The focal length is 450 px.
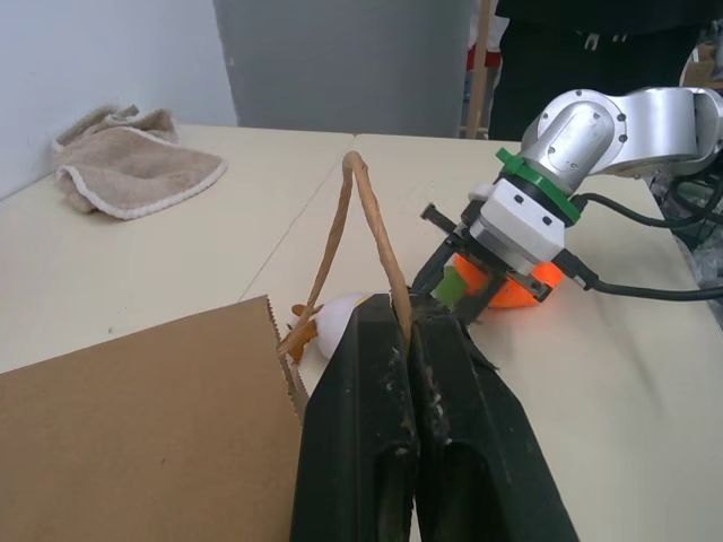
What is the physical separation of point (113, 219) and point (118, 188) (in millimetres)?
41

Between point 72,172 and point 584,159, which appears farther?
point 72,172

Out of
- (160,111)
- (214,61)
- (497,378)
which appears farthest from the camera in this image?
(214,61)

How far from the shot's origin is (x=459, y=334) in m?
0.071

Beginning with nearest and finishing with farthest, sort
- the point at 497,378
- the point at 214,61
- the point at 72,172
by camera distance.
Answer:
the point at 497,378, the point at 72,172, the point at 214,61

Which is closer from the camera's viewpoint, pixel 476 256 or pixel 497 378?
pixel 497 378

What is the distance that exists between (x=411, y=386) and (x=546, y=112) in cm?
27.5

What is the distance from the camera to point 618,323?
0.334 meters

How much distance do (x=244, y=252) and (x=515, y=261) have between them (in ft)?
0.909

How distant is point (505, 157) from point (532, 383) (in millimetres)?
150

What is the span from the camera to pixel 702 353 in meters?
0.306

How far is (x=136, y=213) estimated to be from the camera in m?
0.502

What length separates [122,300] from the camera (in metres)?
0.389

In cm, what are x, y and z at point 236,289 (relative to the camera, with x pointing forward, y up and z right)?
(39.4, -1.4, -10.9)

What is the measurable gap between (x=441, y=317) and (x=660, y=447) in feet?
0.852

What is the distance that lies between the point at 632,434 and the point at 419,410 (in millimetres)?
264

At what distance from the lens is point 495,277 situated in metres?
0.280

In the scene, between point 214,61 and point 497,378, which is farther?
point 214,61

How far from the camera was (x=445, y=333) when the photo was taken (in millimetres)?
71

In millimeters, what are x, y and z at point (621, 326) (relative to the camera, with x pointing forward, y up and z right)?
(330, -40, 194)

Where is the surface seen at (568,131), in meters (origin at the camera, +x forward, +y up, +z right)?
(0.272, 0.087, 0.127)

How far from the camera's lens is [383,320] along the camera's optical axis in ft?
0.245

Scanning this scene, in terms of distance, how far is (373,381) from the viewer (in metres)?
0.062
